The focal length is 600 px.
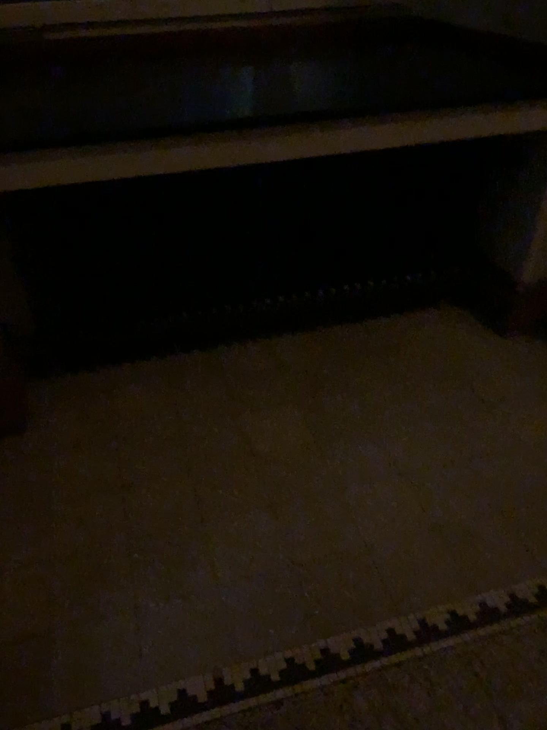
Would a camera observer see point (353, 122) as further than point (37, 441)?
No

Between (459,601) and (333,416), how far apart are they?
71cm

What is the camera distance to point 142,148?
62.8 inches

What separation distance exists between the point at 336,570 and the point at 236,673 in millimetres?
355

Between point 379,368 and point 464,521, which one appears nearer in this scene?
point 464,521

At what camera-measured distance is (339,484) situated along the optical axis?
1.76 metres

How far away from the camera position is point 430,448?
1873 millimetres

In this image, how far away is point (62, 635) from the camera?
1405 mm

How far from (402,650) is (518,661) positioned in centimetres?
26

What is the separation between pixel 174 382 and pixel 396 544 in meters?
0.97

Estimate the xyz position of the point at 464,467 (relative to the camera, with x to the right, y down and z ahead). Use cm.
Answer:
(58, 33, 181)

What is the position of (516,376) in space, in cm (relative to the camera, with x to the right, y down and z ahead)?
(88, 7, 217)

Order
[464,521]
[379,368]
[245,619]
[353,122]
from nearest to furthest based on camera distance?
[245,619]
[464,521]
[353,122]
[379,368]

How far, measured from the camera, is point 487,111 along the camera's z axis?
1.82 metres

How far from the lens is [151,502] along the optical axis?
1.72 meters

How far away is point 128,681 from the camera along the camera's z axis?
4.31 ft

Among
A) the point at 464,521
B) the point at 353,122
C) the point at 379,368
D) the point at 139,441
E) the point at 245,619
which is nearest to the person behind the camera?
the point at 245,619

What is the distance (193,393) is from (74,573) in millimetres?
745

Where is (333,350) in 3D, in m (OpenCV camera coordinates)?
(0.23, -0.02, 2.30)

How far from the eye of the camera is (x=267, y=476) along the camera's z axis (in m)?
1.79

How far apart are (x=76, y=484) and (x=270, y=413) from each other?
65cm

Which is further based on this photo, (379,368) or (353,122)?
(379,368)

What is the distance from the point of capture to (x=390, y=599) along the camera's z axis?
1.47 meters
